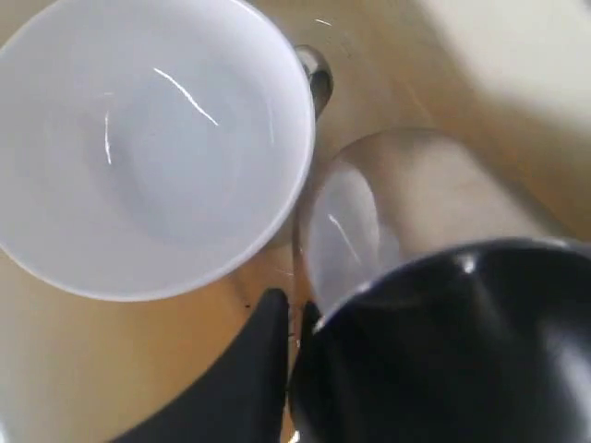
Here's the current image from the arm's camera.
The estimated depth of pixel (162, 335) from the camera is 10.6 inches.
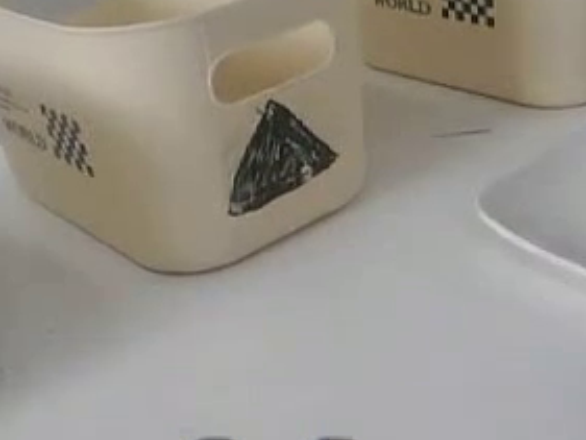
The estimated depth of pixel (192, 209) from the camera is 20.6 inches.
